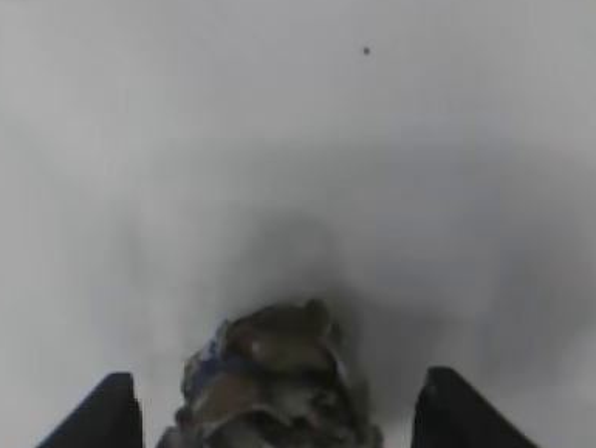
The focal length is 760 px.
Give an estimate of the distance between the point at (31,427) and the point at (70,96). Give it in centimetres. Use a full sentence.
Measured point to point, the point at (31,427) and the point at (70,96) are 6.5 cm apart.
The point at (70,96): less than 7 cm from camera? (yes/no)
No
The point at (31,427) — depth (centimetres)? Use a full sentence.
The camera is separated from the point at (31,427) by 14.5 cm.
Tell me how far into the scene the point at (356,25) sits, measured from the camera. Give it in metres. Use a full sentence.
The distance from the camera to the point at (356,25) is 0.117 m.
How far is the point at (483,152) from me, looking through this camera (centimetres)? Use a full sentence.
The point at (483,152) appears at a camera distance of 12.1 cm.
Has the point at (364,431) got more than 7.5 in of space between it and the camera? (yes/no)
No
